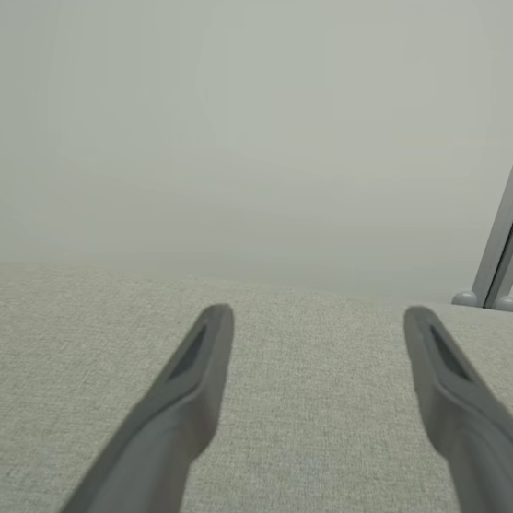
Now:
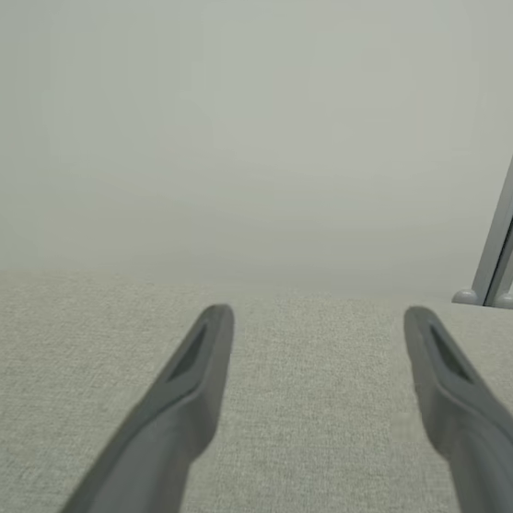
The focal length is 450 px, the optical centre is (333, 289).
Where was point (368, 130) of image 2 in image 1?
[370, 129]
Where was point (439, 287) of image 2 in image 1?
[440, 288]
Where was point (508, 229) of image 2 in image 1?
[510, 231]
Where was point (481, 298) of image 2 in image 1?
[481, 300]
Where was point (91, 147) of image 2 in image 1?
[91, 141]
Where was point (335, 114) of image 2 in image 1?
[337, 112]
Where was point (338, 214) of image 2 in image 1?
[338, 213]
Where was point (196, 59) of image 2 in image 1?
[198, 54]
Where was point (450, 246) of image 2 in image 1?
[451, 247]
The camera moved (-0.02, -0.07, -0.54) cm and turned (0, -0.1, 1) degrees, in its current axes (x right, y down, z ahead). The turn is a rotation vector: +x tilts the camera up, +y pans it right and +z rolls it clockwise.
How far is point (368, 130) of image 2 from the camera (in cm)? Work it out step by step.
In image 1: (370, 129)
Lens distortion: small
Corrected for the turn = (370, 129) rotated by (0, 0.1, -1) degrees = (368, 128)
Parallax in y = 128 - 130 = -2 px, too small to triangulate
Depth ≈ 63.0 cm
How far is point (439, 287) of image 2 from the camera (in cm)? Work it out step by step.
In image 1: (440, 288)
Lens distortion: small
Corrected for the turn = (440, 288) rotated by (0, 0.1, -1) degrees = (441, 286)
Parallax in x = 441 - 439 = 2 px, too small to triangulate
Depth ≈ 74.9 cm
